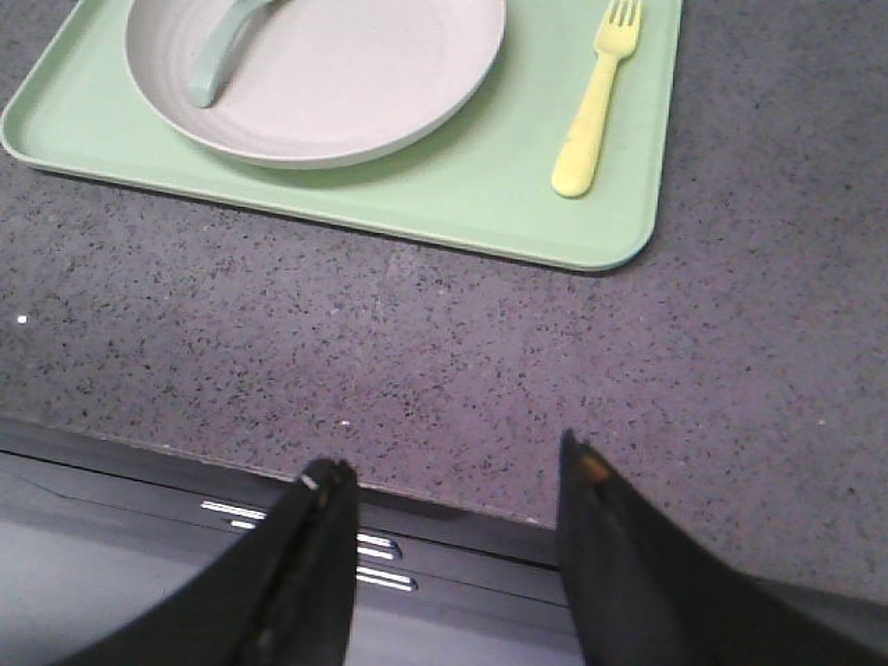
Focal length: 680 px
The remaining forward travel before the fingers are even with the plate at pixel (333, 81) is 13.4 inches.
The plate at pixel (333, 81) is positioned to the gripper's left.
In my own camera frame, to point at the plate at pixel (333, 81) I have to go up.
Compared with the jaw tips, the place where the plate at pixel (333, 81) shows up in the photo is higher.
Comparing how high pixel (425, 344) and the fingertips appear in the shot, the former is higher.
